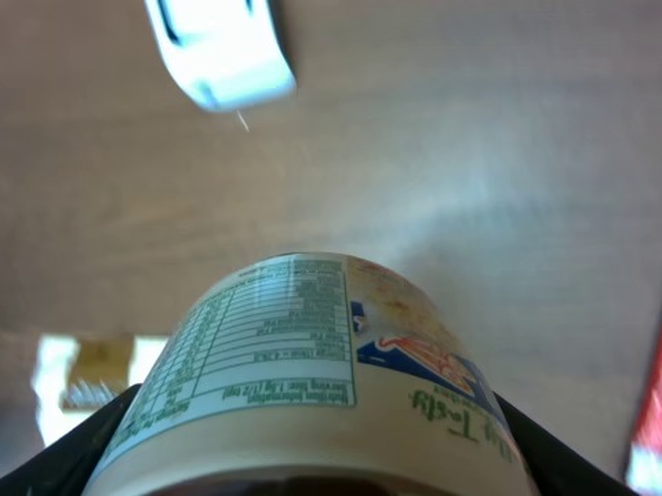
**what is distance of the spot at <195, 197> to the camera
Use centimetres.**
39 centimetres

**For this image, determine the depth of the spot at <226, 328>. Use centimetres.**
7 centimetres

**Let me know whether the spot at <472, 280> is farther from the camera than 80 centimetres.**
nope

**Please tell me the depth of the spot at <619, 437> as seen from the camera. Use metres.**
0.31 metres

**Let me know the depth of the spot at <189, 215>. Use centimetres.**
39 centimetres

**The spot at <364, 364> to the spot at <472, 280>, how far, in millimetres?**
288 millimetres

